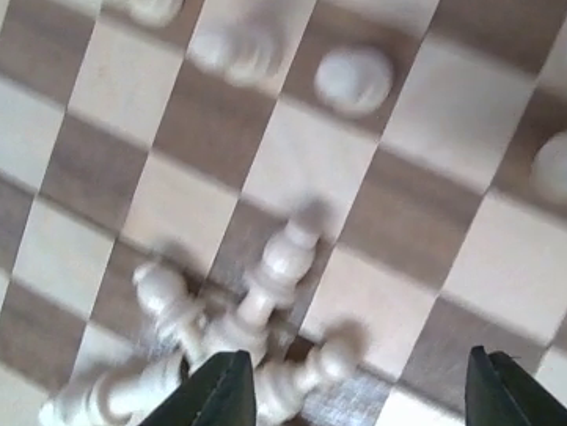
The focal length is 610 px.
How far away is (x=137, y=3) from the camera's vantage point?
164mm

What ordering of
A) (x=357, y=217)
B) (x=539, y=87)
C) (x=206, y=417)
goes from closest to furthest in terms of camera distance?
1. (x=206, y=417)
2. (x=539, y=87)
3. (x=357, y=217)

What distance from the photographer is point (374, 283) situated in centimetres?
16.6

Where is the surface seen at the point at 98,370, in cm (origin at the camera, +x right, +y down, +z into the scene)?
(-5.7, 4.8, 20.2)

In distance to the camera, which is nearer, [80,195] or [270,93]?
[270,93]

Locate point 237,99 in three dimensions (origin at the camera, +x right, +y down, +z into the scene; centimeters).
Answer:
(-1.2, -3.2, 17.2)

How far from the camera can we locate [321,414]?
0.583ft

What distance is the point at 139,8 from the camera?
0.551ft

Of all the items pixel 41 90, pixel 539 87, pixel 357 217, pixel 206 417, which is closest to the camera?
pixel 206 417

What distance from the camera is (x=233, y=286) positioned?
0.593ft

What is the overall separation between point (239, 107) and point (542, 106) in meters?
0.08

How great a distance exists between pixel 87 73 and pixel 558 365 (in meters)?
0.16

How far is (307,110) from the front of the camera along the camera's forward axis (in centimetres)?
16.6

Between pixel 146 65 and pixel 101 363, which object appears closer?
pixel 146 65

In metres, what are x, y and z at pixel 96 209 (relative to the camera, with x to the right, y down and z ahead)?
(-0.056, -0.001, 0.192)

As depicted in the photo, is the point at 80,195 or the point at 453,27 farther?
the point at 80,195

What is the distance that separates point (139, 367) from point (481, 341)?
10.3cm

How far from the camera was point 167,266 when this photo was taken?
0.608ft

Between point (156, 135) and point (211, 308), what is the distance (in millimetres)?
53

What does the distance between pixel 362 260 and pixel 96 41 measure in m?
0.10

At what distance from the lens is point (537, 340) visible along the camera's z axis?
0.505 ft

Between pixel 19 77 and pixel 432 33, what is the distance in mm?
127

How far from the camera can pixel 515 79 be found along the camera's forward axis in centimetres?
14.6
